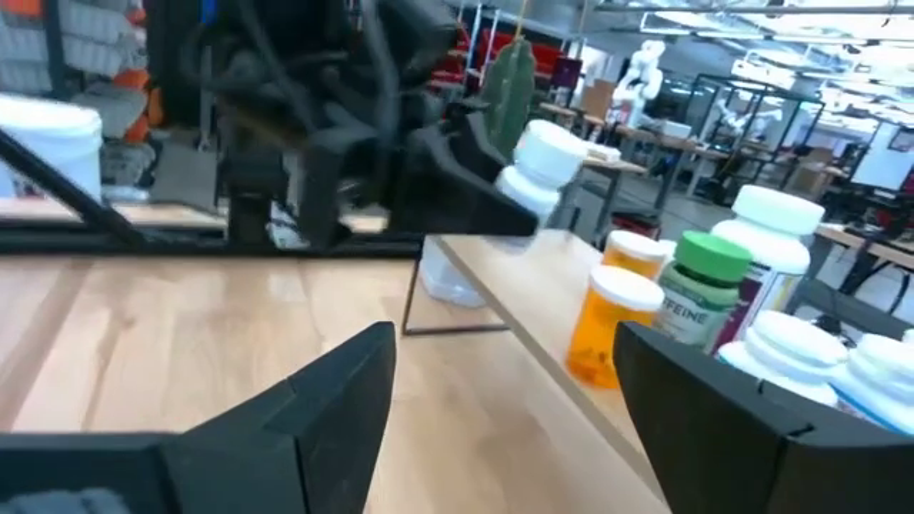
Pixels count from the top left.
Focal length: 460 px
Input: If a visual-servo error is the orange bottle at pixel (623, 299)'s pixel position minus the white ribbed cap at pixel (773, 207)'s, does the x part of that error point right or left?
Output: Left.
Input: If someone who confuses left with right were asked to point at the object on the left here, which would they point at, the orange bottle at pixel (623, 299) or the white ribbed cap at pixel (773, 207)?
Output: The white ribbed cap.
